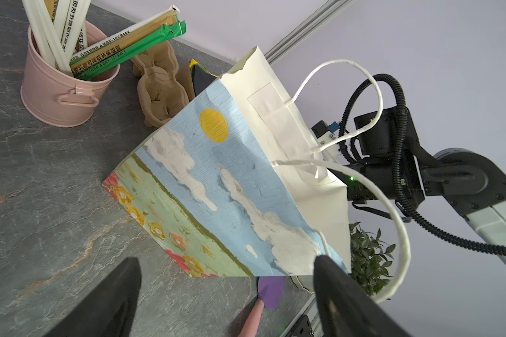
Q: Align with the pink bucket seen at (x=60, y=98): left or right?
A: left
Q: What direction, left or right, puts the gripper in line with the bag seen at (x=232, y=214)?
A: right
Q: The pink bucket relative to the end effector axis, up/down, as seen from the wrist camera? In m, please.
A: up: 0.018
Q: How far is it, along the gripper's heading, from the fingertips to the bag? In m, please. Number only.
A: 0.120
